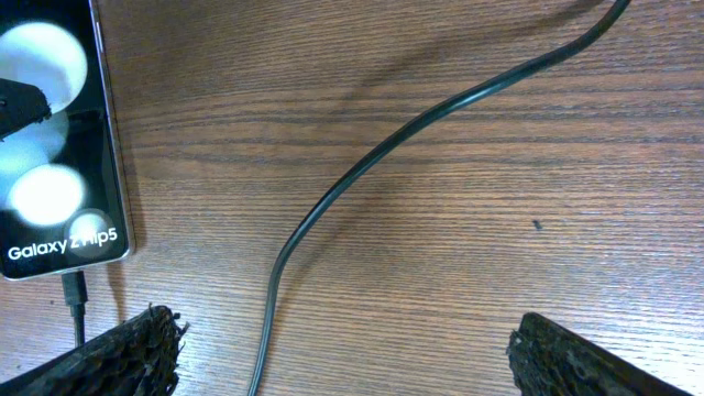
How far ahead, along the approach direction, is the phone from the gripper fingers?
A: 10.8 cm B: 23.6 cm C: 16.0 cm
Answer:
A
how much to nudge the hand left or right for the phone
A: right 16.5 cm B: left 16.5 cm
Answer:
B
